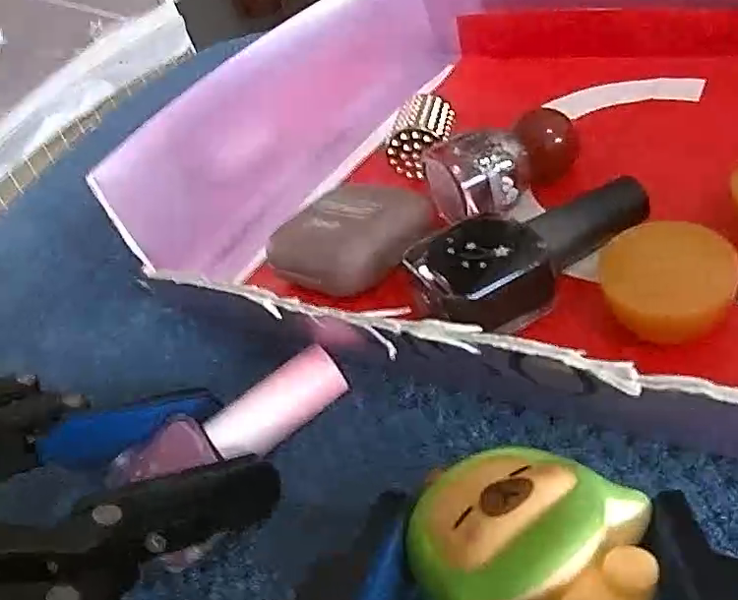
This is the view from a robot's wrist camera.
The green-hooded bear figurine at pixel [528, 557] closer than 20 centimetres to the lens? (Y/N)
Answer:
Y.
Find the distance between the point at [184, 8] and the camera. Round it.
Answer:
213 centimetres.
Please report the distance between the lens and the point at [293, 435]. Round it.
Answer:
17 centimetres.
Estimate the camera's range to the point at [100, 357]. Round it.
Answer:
25 centimetres.
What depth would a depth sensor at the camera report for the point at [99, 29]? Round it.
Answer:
73 centimetres.
